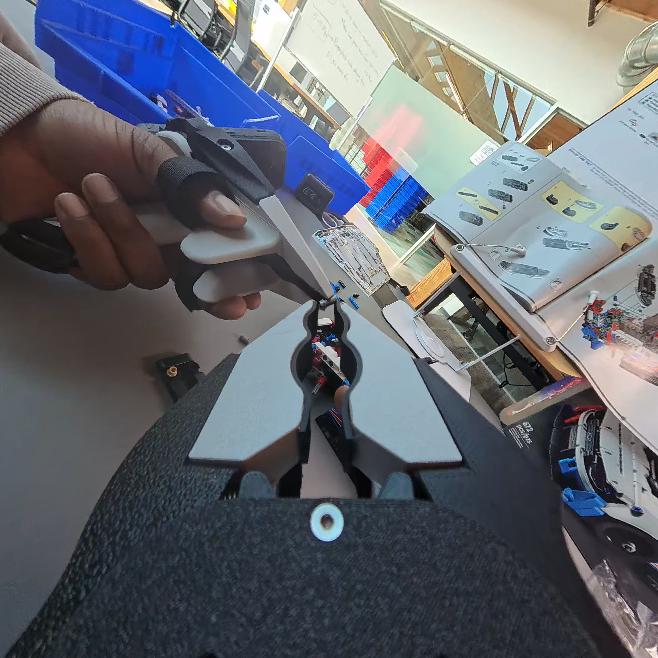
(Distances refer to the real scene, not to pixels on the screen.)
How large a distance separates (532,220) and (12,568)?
612 mm

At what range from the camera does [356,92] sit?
106.02 inches

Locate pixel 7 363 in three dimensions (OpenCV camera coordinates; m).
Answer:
(-0.164, 0.018, 0.141)

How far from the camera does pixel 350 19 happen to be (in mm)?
2285

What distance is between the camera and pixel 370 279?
1.883 feet

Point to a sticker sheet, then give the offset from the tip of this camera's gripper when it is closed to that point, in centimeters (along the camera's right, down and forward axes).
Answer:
(352, 256), offset (4.9, -13.5, 41.7)

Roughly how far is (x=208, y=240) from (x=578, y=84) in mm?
4607

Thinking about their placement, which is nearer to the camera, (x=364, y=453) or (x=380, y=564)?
(x=380, y=564)

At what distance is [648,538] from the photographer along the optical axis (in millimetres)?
356

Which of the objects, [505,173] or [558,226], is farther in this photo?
[505,173]

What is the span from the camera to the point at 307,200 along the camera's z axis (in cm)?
62.2

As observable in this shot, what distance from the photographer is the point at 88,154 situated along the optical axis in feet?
0.461

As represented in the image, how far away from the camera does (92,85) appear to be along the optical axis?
1.030ft

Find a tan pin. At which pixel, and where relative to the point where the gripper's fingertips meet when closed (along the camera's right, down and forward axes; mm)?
(173, 370), offset (-103, 42, 31)

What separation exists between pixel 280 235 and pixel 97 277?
0.341 feet

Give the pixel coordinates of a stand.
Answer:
(502,298)

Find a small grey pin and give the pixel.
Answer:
(323, 303)

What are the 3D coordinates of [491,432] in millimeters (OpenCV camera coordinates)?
(41, 26, 70)

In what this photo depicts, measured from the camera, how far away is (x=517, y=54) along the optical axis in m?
3.241

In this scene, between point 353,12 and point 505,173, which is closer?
point 505,173

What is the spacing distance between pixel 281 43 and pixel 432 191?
273.0 cm
